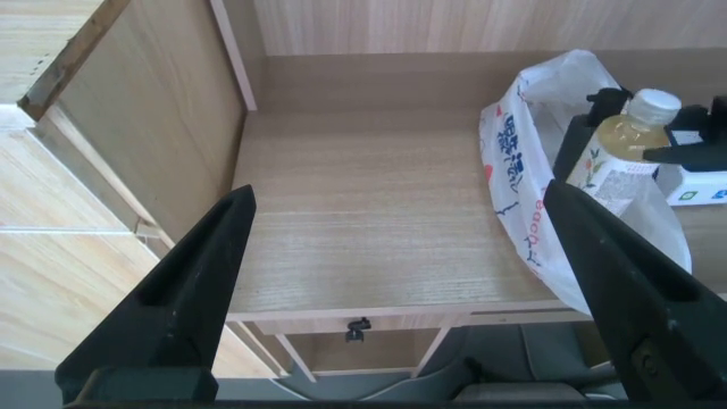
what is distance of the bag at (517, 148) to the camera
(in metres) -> around 0.452 metres
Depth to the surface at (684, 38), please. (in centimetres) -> around 68.4 centimetres
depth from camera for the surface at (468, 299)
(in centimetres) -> around 43.1 centimetres
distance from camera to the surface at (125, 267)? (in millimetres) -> around 413 millimetres
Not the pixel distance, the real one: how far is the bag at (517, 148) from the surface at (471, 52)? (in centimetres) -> around 32.1 centimetres
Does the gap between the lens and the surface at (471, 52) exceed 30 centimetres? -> yep
